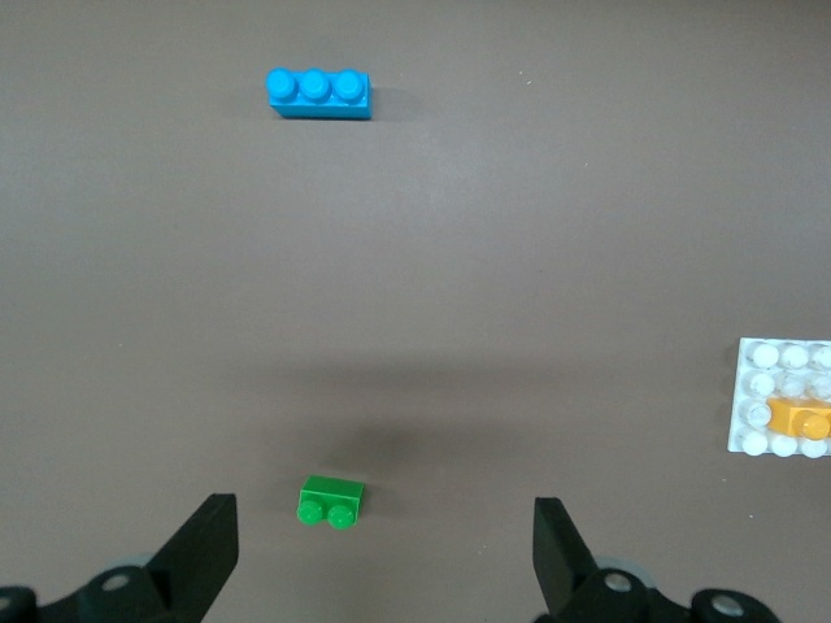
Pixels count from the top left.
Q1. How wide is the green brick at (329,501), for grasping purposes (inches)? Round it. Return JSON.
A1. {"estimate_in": 2}

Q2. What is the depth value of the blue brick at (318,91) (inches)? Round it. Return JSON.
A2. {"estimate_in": 18}

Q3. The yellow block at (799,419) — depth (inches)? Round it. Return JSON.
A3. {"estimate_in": 20}

